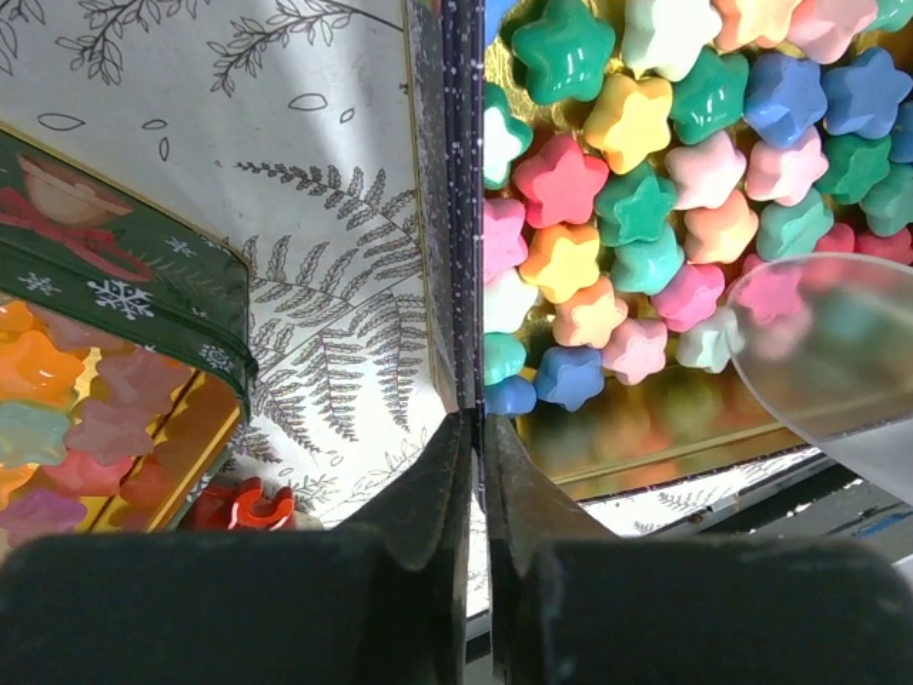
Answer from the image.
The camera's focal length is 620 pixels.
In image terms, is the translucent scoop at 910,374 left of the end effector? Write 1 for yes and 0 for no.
0

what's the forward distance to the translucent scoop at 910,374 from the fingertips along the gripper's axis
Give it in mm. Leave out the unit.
13

